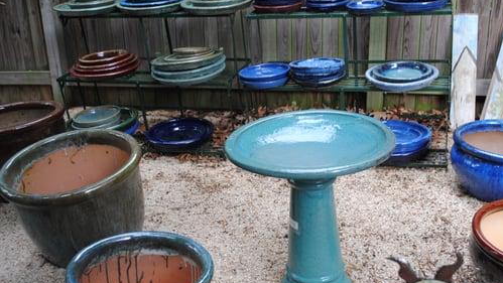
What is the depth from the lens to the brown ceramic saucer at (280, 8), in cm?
400.0
